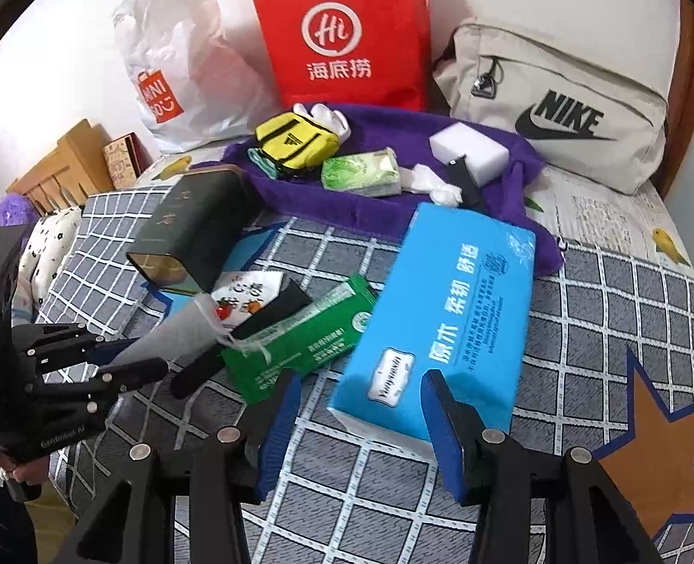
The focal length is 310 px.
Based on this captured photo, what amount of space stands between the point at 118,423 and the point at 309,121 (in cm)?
39.0

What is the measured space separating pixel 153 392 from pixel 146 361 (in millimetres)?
51

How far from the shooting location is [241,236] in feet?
0.99

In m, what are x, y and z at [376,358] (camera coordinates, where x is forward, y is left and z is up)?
(0.147, -0.014, -0.037)

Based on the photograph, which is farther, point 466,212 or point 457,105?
point 457,105

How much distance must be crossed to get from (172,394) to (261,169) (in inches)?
10.82

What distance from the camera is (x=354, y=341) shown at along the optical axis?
216 millimetres

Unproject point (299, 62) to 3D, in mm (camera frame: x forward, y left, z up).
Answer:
(368, 74, 327)

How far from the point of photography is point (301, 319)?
232 millimetres

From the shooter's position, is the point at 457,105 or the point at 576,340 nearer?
the point at 576,340

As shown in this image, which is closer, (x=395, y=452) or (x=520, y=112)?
(x=395, y=452)

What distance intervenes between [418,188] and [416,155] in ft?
0.27

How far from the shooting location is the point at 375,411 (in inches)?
5.14

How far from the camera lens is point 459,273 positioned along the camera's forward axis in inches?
6.56

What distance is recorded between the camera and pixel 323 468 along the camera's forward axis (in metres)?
0.16

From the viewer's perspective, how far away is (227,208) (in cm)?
27.1

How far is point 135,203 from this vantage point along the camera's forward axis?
370mm

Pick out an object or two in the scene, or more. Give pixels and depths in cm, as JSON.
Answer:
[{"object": "purple towel", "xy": [383, 202], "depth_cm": 24.4}, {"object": "blue tissue pack", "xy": [443, 317], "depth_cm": 15.2}, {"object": "yellow pouch", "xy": [297, 145], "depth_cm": 33.6}]
